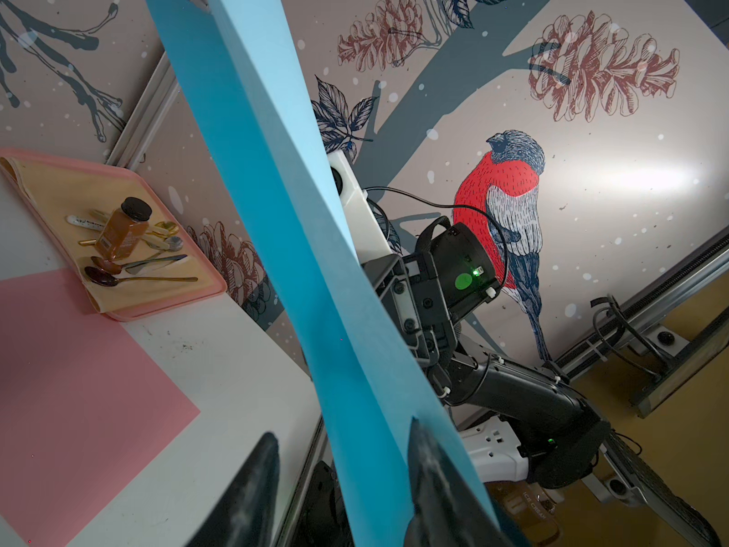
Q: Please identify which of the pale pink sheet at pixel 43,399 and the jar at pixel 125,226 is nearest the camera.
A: The pale pink sheet.
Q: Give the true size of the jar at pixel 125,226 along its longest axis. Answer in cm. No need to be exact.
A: 11 cm.
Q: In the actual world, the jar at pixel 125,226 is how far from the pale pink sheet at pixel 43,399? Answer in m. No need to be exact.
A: 0.26 m.
